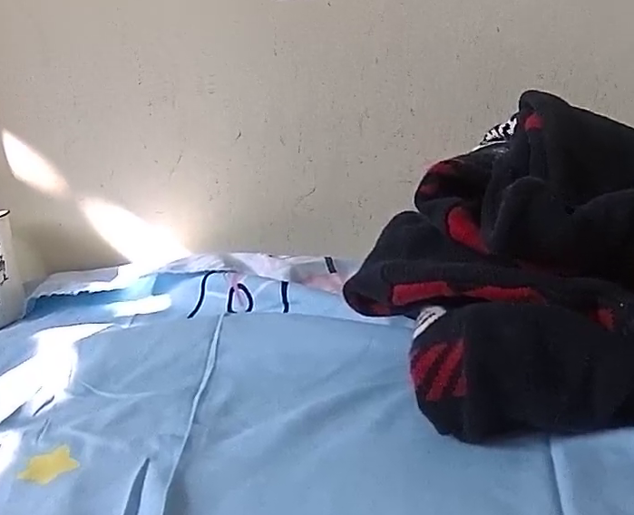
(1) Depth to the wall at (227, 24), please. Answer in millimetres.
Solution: 469 millimetres
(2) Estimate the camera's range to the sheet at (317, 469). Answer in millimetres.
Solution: 234 millimetres
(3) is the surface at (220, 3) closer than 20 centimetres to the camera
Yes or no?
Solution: no
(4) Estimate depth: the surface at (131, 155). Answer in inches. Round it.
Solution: 20 inches
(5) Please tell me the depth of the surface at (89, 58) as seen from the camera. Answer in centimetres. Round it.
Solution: 49 centimetres
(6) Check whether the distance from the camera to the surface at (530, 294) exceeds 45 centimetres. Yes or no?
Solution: no
